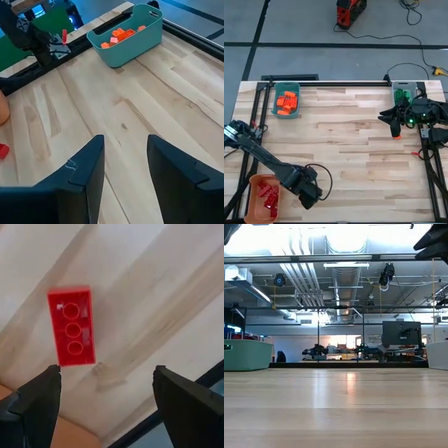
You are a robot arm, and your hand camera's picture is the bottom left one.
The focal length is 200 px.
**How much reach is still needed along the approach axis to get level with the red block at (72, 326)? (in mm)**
56 mm

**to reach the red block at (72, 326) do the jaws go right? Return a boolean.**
False

